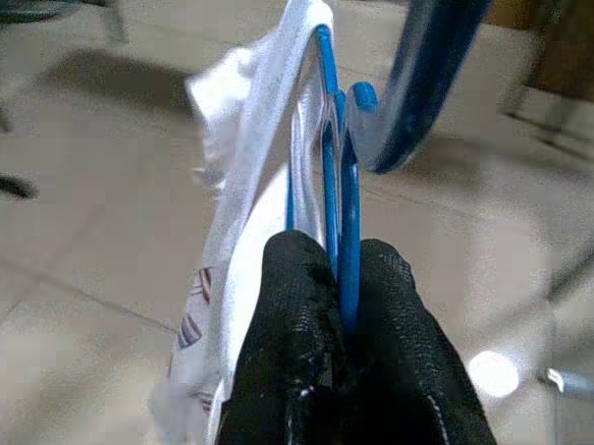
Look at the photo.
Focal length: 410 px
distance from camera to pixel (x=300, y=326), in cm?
6.1 cm.

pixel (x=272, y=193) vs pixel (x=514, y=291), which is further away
Pixel (x=514, y=291).

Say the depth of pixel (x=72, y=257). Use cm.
88.6 cm.

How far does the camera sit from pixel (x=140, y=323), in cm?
81.3 cm.

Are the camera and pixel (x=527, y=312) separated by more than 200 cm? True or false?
False.

